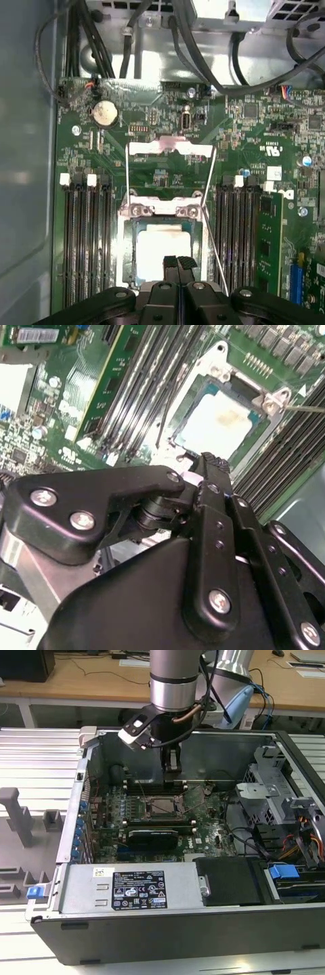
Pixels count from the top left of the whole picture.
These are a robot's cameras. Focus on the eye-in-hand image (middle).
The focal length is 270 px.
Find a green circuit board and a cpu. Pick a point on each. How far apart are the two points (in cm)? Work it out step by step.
Green circuit board: pixel (57, 420), depth ≈ 21.5 cm
Cpu: pixel (213, 427), depth ≈ 20.1 cm
Difference across the image ≈ 12.4 cm
Depth difference = 21.5 - 20.1 = 1.4 cm
Total distance = sqrt(difference across the image^2 + depth difference^2) = sqrt(12.4^2 + 1.4^2) = 12.5 cm
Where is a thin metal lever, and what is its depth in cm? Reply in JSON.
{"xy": [321, 409], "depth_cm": 19.4}
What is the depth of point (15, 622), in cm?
22.4
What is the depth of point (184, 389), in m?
0.20
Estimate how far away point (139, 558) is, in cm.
7.2
